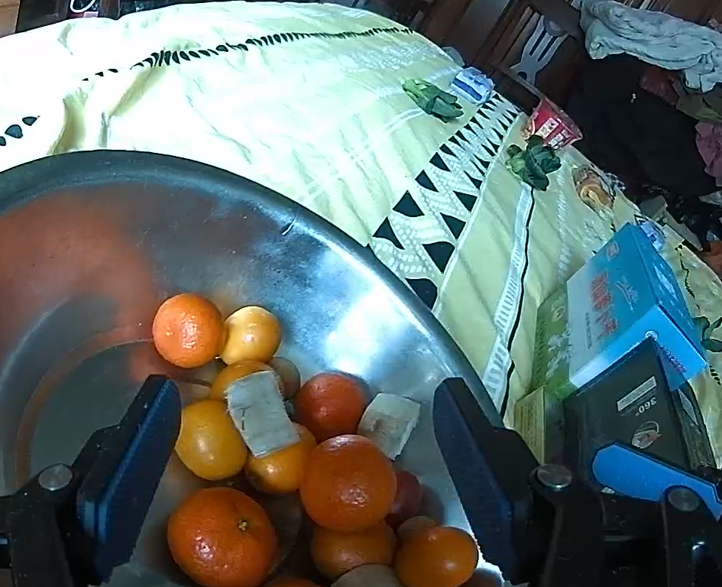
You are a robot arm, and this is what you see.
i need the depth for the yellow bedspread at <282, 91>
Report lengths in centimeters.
53.0

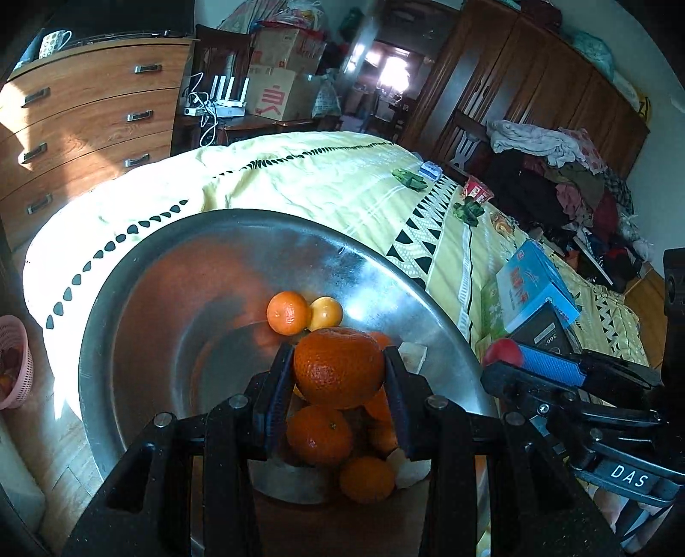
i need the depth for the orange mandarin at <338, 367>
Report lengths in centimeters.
9.7

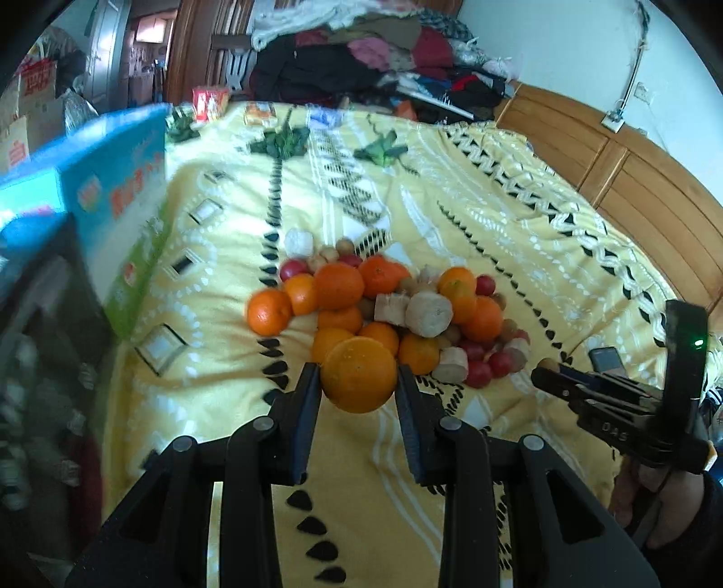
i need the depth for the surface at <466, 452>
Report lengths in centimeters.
6.2

